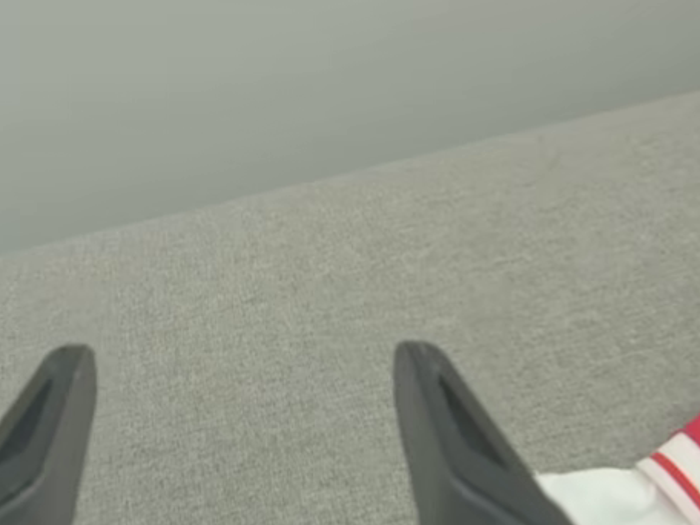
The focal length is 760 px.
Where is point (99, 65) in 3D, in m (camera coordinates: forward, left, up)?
(0.556, 0.190, 0.151)

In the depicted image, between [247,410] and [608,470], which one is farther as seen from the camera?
[247,410]

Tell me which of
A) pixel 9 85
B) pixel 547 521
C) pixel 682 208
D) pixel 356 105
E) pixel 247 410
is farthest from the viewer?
pixel 356 105

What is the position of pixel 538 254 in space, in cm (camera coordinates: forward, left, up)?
(33.3, -7.7, 0.3)

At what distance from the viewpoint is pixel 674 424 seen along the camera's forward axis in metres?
0.262

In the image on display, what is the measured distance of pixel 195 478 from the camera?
0.254 metres

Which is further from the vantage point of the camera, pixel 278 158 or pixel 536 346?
pixel 278 158

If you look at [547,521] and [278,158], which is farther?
[278,158]

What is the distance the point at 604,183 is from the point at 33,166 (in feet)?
1.440

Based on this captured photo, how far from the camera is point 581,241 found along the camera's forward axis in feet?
1.108

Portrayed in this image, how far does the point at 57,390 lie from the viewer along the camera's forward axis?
0.085 meters

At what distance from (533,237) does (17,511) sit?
0.976ft

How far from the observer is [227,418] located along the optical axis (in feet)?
0.893

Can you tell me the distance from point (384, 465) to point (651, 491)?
79 mm

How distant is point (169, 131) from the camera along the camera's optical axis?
60.5 cm

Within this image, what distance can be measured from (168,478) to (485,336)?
0.131 meters

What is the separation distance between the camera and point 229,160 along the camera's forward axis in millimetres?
635

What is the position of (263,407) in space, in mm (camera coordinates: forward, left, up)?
(276, 32, -54)

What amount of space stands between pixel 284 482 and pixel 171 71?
1.340 feet

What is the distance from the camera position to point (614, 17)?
2.092ft

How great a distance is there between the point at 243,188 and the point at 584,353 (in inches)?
16.54

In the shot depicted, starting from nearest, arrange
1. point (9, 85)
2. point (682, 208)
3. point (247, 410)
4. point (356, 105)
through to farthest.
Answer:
point (247, 410) → point (682, 208) → point (9, 85) → point (356, 105)

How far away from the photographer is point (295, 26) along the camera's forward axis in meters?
0.575
